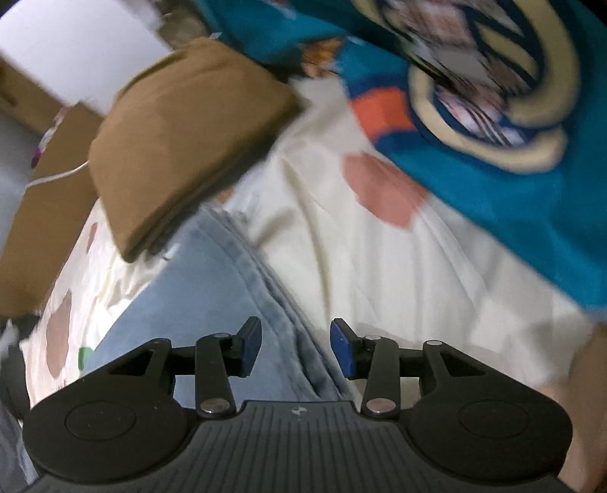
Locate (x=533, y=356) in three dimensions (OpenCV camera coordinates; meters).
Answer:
(0.130, 0.056, 0.111)

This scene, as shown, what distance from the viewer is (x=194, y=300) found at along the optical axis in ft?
0.804

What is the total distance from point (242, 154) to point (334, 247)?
150 mm

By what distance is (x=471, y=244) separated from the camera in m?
0.153

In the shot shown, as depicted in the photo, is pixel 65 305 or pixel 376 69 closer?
pixel 376 69

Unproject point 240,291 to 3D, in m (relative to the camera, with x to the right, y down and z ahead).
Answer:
(-0.049, 0.028, 0.225)

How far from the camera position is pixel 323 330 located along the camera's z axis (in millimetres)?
188

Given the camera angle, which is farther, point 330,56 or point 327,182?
point 330,56

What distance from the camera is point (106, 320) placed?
33.6 cm

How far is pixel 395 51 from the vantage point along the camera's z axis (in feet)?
0.689

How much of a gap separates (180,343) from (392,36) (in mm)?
354

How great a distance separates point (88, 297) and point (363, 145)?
1.674 feet

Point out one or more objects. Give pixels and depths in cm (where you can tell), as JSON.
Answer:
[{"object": "teal printed garment", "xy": [493, 171], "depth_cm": 14.7}, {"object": "white cable", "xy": [57, 176]}, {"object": "sheet", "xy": [379, 284], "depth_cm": 17.9}, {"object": "jeans", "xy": [213, 303], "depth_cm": 23.4}, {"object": "folded brown garment", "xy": [182, 133], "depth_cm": 27.7}]

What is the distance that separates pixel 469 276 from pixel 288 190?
0.511ft

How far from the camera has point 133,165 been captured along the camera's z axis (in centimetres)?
28.7

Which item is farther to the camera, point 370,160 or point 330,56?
point 330,56

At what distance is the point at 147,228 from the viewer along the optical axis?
0.280 m

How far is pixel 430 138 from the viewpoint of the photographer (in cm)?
17.8
